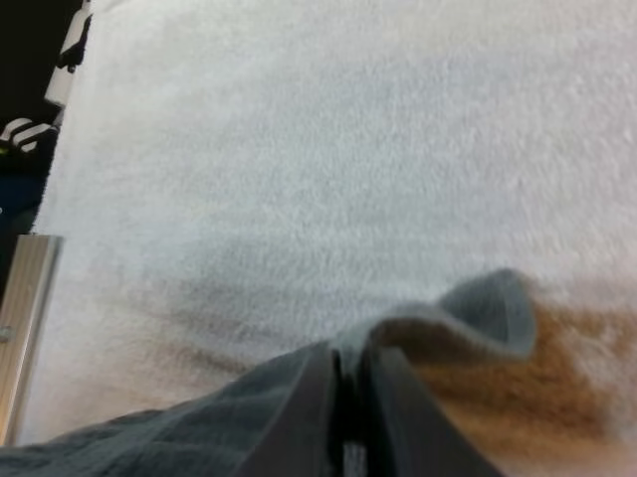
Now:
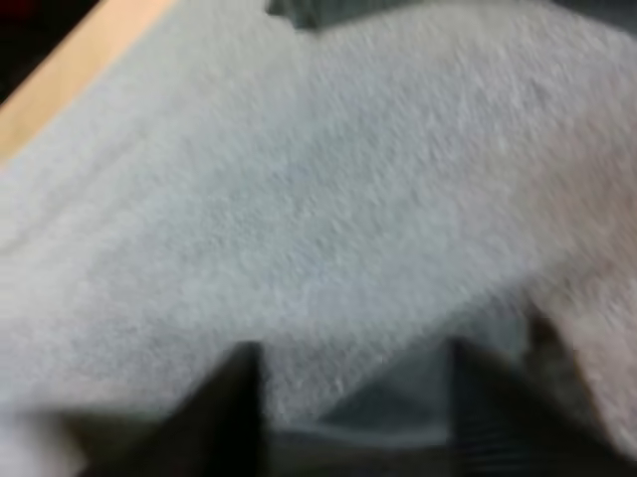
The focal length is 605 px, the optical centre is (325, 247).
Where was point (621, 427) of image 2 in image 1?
[607, 108]
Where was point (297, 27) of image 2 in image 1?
out of view
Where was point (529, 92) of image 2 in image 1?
out of view
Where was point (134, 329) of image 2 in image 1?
[289, 41]
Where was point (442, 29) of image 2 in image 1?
out of view
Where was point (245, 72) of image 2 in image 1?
out of view
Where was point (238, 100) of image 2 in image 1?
out of view
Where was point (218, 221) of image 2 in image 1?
out of view
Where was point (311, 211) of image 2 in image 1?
out of view
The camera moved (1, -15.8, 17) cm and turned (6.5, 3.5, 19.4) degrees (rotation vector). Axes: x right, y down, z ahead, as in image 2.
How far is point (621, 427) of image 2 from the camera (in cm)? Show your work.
Match in image 1: (607, 108)
Lens distortion: small
Corrected for the turn = (607, 108) rotated by (-6.5, -3.5, -19.4) degrees = (510, 105)
Parallax in y = 105 - 427 = -322 px
Pixels from centre = 105 - 247 = -142 px
Depth = (focal length * move down - pixels from centre * move ahead) / parallax = (605 * (-15.8) - (-142) * 17) / (-322) = (-9559 - (-2414)) / (-322) = -7145 / (-322) = 22.2 cm
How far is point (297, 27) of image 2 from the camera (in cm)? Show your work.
Match in image 1: out of view, so can't triangulate
Depth ~ 35.1 cm
